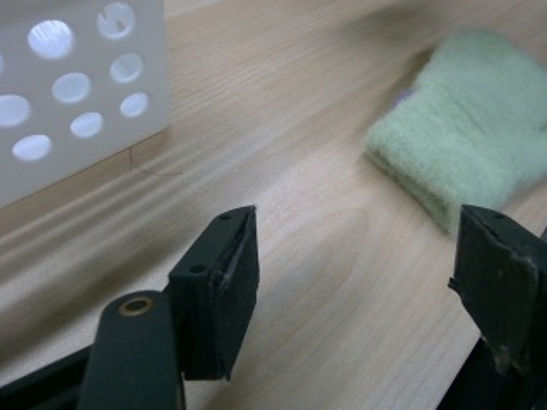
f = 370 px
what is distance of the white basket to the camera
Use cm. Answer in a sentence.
Its depth is about 9.3 centimeters.
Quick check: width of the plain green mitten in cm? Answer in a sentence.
It measures about 6.8 centimeters.
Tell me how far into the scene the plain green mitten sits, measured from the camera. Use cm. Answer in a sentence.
The plain green mitten sits about 15.6 centimeters away.
